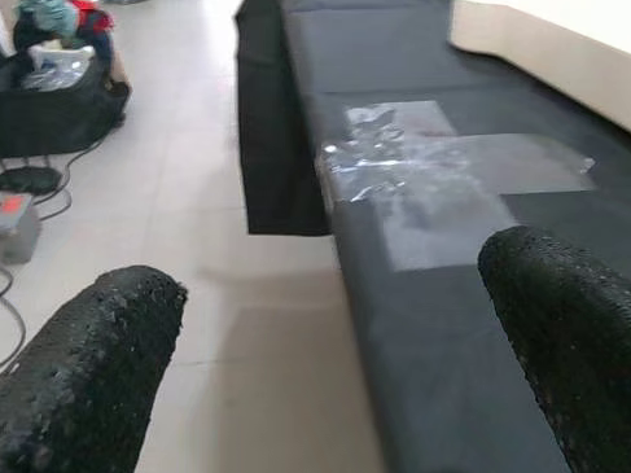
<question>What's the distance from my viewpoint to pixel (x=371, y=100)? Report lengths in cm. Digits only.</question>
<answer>33.3</answer>
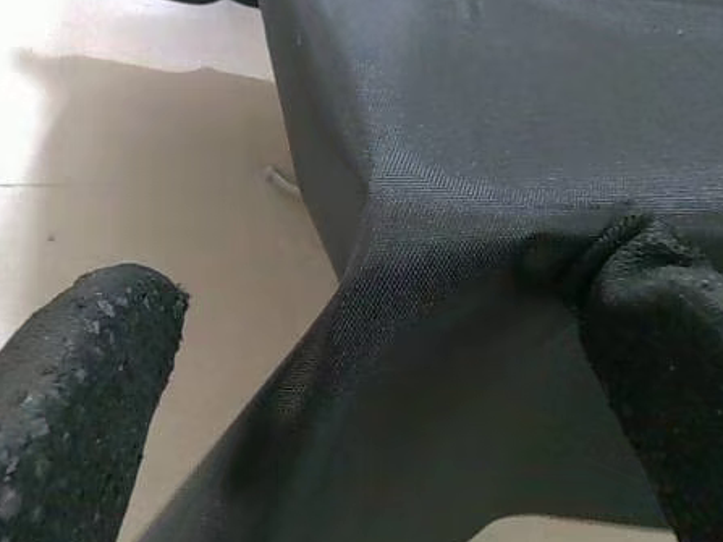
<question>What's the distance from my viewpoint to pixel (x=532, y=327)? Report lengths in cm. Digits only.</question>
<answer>10.8</answer>
